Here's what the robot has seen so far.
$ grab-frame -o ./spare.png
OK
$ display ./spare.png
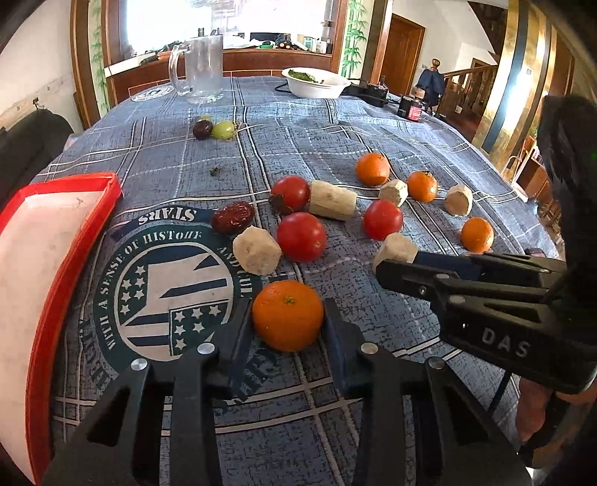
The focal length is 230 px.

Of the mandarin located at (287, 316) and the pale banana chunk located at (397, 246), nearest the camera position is the mandarin.
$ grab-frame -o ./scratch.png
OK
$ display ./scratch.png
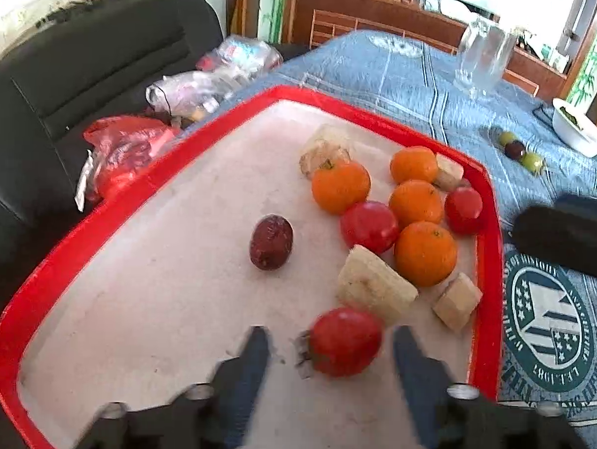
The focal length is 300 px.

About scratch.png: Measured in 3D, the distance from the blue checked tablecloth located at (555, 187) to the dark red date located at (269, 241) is 0.356 metres.
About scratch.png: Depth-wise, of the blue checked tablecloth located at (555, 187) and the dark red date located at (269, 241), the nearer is the dark red date.
